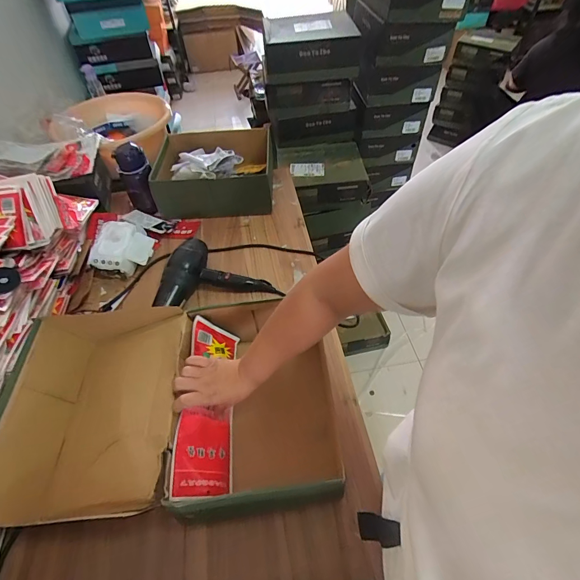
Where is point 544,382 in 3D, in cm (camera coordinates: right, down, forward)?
(12.9, 4.7, 17.8)

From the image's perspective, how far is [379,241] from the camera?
30.7 cm

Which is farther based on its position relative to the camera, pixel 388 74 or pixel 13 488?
pixel 388 74

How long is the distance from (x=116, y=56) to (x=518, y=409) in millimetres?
2217

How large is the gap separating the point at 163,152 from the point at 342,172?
652mm

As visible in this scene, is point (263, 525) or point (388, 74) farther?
point (388, 74)

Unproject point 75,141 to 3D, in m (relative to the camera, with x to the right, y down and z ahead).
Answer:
(-0.666, -0.459, 1.088)

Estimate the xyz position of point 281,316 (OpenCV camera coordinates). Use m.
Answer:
(-0.011, 0.036, 0.477)

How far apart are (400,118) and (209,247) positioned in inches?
38.56

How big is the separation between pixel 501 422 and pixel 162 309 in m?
0.588

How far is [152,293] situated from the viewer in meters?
0.881

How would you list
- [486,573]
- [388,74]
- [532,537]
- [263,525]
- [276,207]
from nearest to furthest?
[532,537] → [486,573] → [263,525] → [276,207] → [388,74]

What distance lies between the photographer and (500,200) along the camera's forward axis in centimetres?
20.5

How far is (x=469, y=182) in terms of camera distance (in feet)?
0.721

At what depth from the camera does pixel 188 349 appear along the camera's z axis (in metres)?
0.639

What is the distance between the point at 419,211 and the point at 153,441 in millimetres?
501

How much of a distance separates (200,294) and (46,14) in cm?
162.1

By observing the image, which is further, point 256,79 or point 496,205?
point 256,79

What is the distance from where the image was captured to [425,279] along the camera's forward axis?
28.4 centimetres

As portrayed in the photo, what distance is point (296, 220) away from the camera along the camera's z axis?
989mm

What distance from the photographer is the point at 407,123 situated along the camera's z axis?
55.87 inches

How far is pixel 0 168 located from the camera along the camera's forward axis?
929 mm

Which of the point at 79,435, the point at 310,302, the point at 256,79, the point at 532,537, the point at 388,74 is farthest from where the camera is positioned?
the point at 256,79
